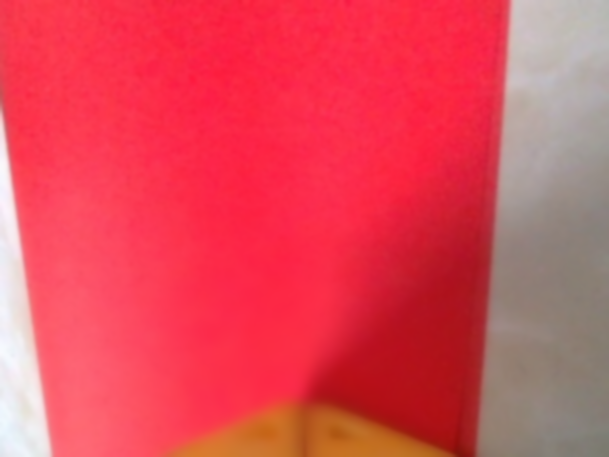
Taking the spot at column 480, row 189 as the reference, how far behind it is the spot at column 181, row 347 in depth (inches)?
2.0

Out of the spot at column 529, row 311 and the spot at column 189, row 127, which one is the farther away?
spot at column 189, row 127

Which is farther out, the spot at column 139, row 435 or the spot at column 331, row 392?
spot at column 139, row 435

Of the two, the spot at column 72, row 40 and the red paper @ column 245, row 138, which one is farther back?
spot at column 72, row 40

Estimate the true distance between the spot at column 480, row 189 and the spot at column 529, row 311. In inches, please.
0.6

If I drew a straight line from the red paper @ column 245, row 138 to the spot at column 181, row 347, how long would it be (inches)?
2.0

